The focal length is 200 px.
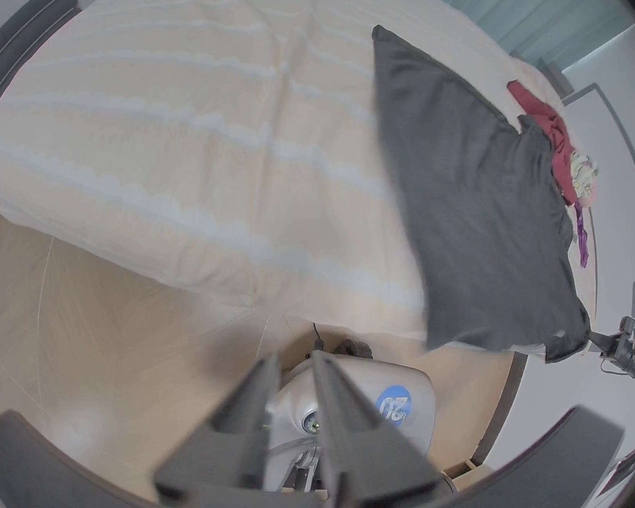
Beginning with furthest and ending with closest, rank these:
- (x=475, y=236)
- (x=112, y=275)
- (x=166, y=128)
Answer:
(x=112, y=275) > (x=475, y=236) > (x=166, y=128)

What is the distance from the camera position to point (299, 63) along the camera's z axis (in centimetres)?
15.6

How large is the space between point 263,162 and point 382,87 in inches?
6.43

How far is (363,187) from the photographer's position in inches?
6.12

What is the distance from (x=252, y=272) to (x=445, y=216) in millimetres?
168

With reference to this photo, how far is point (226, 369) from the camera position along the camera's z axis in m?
0.493

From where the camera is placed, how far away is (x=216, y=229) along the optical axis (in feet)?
0.413

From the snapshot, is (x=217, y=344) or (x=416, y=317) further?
(x=217, y=344)

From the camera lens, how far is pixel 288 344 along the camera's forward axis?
0.563 meters

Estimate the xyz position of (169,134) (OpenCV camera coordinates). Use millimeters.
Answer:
(-111, -93, 118)

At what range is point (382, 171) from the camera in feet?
0.532

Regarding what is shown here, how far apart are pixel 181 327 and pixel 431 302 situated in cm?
58.5

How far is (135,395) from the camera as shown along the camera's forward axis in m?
0.412

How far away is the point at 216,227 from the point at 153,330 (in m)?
0.569

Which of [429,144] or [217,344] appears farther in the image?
[217,344]

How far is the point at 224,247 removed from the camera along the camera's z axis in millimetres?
129

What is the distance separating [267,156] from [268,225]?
5.2cm

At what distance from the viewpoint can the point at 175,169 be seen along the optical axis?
0.388ft

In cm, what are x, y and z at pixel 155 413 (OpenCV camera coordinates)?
(-49.8, 51.8, 42.5)

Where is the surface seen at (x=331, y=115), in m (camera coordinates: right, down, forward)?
(0.015, -0.120, 0.157)

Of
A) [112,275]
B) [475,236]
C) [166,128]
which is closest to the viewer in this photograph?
[166,128]

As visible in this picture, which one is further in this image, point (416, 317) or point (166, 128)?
point (416, 317)

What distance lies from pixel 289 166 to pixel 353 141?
63mm
